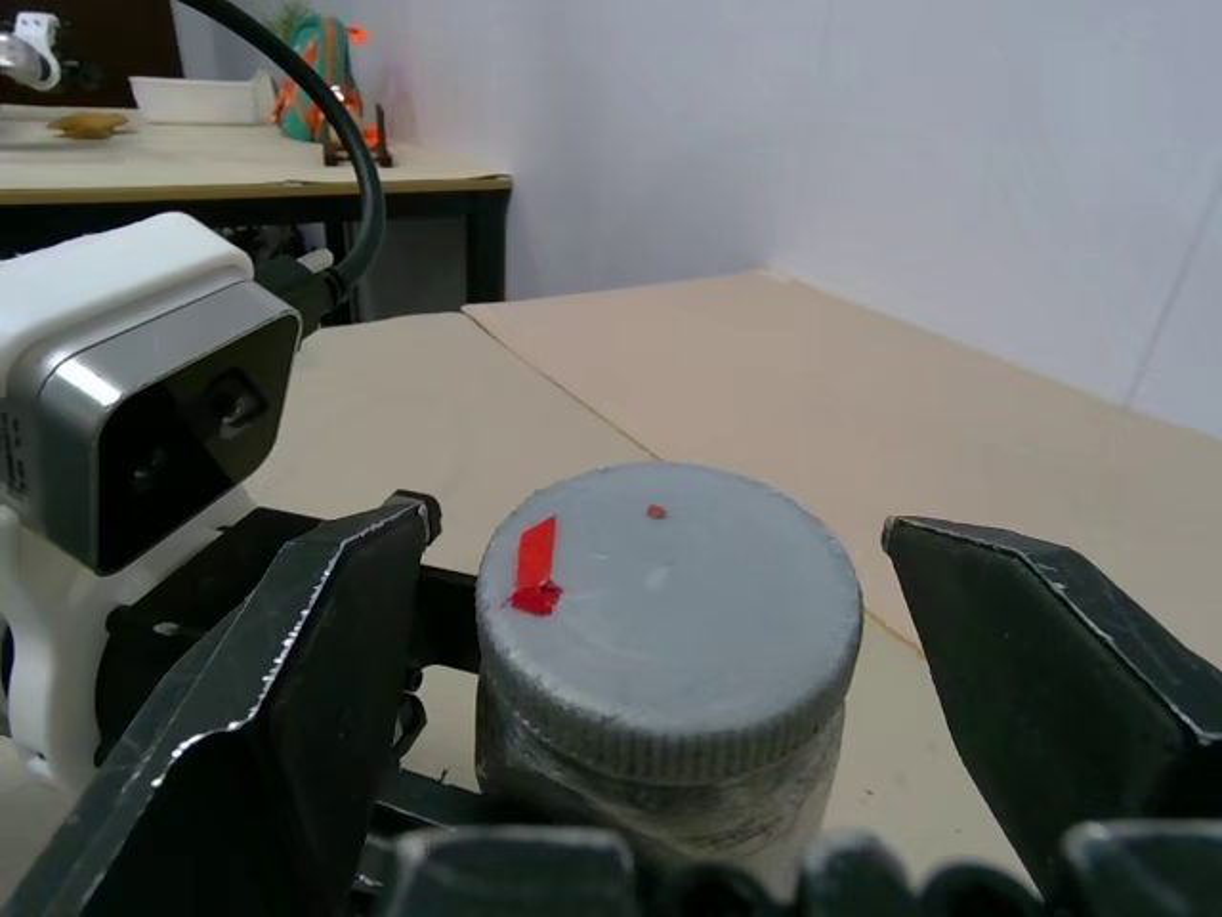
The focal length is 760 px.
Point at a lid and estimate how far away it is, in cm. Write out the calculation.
Location: (673, 610)
Opposite edges: (478, 622), (860, 622)
Span in the image = 860 − 478 = 382 px
Actual span ≈ 4.3 cm
Distance = focal length × actual span / span in the image = 760 × 4.3 / 382 = 8.6 cm
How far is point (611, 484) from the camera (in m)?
0.097
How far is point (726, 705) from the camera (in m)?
0.073
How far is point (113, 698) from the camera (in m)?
0.132
